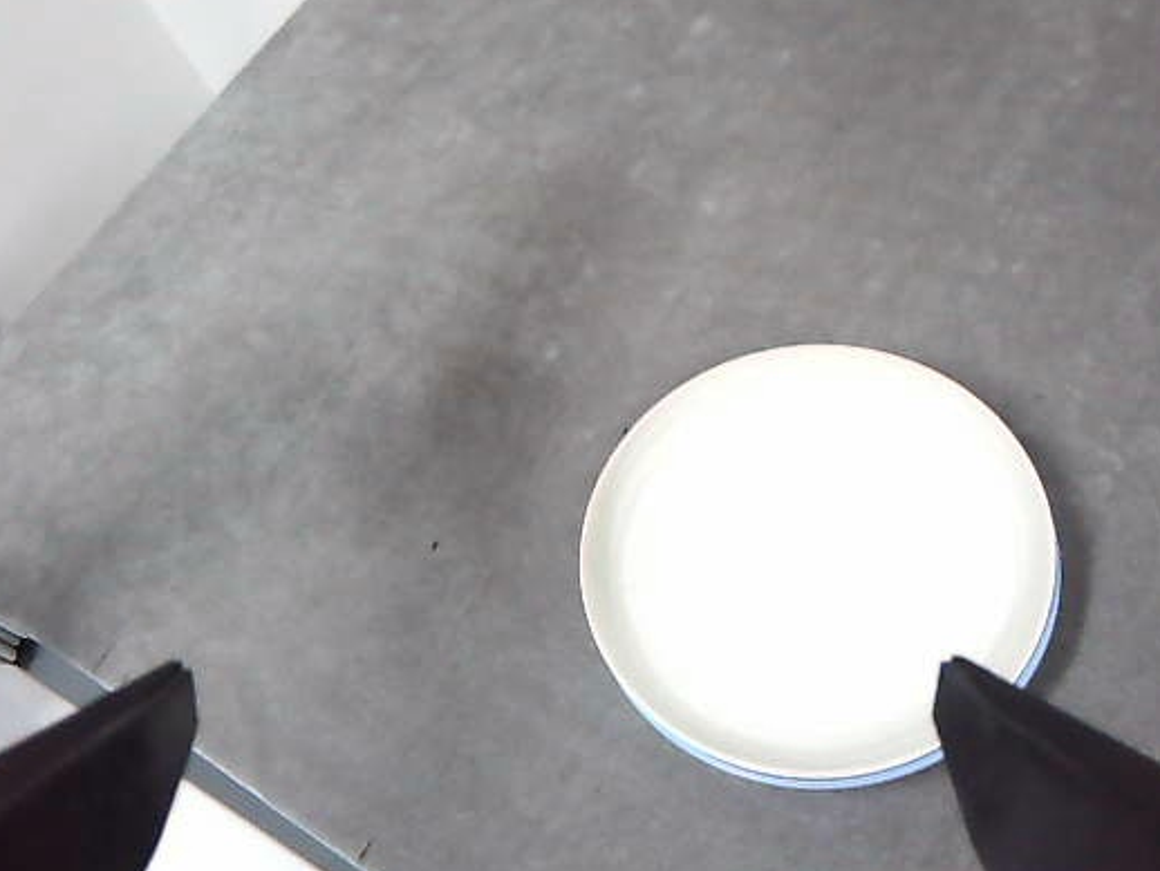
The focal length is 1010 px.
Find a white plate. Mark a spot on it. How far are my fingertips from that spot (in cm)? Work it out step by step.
Where the fingertips would meet: pixel (572, 691), depth ≈ 12.3 cm
White plate: pixel (818, 525), depth ≈ 47.2 cm
Ahead = object depth - fingertip depth = 47.2 - 12.3 = 34.9 cm
Right of the fingertips ≈ 11.8 cm
Down from the fingertips ≈ 0.6 cm
Total distance = √(ahead² + right² + down²) = √(34.9² + 11.8² + 0.6²) = 36.8 cm
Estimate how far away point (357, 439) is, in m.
0.61
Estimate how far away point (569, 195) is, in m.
0.66
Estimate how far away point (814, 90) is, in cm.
63.2
